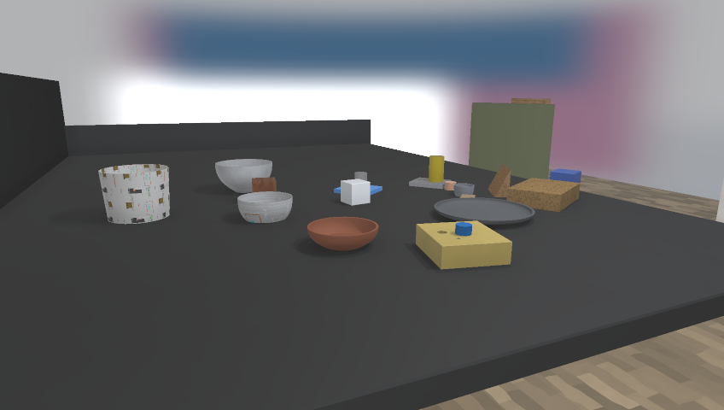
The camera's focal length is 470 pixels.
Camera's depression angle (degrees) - 13°
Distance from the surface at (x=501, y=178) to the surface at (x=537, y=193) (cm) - 14 centimeters
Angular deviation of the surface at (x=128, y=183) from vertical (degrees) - 3°
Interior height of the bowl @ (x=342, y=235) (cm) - 2 centimeters
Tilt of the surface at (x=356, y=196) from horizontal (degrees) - 90°
